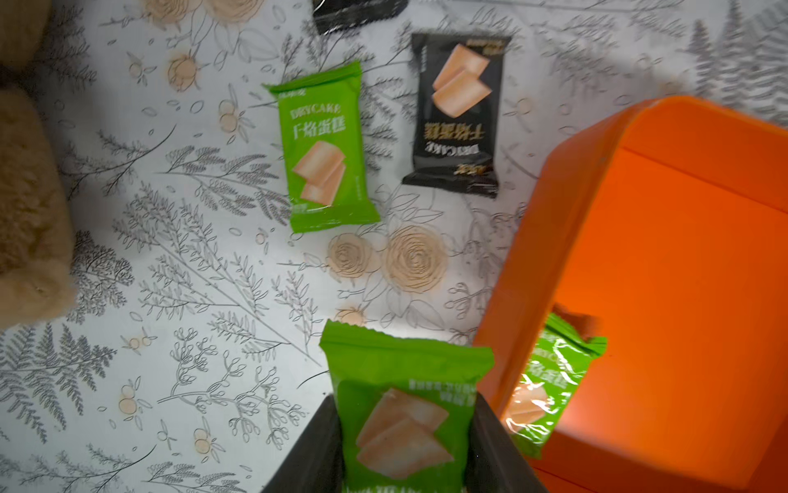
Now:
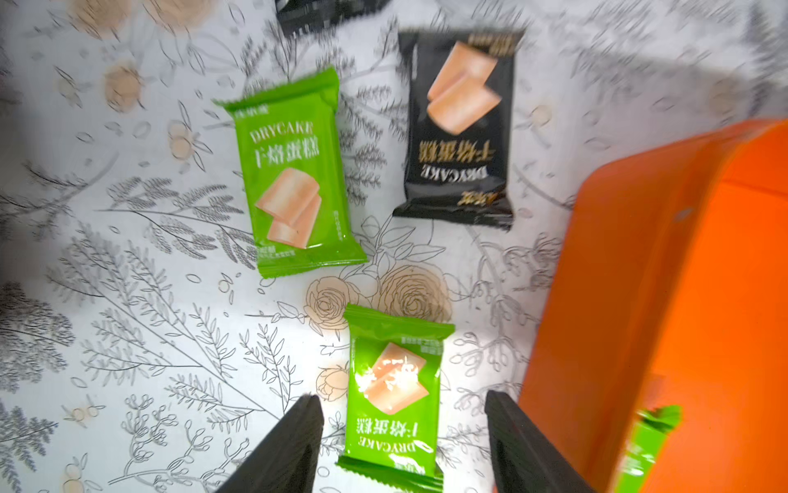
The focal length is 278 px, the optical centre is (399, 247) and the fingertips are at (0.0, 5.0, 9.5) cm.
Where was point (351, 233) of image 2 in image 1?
[367, 197]
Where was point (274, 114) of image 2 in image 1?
[310, 96]
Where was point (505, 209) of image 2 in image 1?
[492, 180]
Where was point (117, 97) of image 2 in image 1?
[177, 79]
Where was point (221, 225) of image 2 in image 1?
[260, 188]
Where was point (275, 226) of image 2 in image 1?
[307, 187]
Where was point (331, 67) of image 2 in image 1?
[355, 60]
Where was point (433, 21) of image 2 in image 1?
[439, 26]
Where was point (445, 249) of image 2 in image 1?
[443, 213]
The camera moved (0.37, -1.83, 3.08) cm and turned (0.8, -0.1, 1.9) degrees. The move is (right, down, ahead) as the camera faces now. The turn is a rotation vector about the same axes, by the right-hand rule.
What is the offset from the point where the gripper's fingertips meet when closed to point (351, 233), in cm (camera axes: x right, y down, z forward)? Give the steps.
Same point in image 1: (367, 197)
Lens distortion: small, but non-square pixels can throw off triangulation
Estimated depth ≈ 12.8 cm
Right of the camera = (x - centre x) * depth / focal length = (351 - 399) * 12.8 / 278 = -2.2 cm
Down from the camera = (y - centre y) * depth / focal length = (233 - 247) * 12.8 / 278 = -0.6 cm
Offset = (right, down, depth) - fingertips = (-2.2, -0.6, 12.8) - (0.0, 5.0, 9.5) = (-2.2, -5.6, 3.3) cm
If I closed now, would that point be between the fingertips? no
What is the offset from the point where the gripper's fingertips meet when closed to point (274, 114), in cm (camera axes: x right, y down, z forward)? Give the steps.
Same point in image 1: (310, 96)
Lens distortion: small
With the camera's turn undone = (310, 96) rotated by (-0.8, 0.1, -1.9) degrees = (306, 104)
Disparity in x = 306 - 274 = 32 px
Pixels from centre = 306 - 399 = -93 px
Depth = (focal length * move right - pixels from centre * move ahead) / disparity = (278 * 0.37 - (-93) * 3.08) / 32 = (102.86 - (-286.44)) / 32 = 389.3 / 32 = 12.2 cm
Right of the camera ≈ -5.5 cm
Down from the camera ≈ -5.5 cm
Offset = (right, down, depth) - fingertips = (-5.5, -5.5, 12.2) - (0.0, 5.0, 9.5) = (-5.5, -10.5, 2.7) cm
If I closed now, would that point be between the fingertips? no
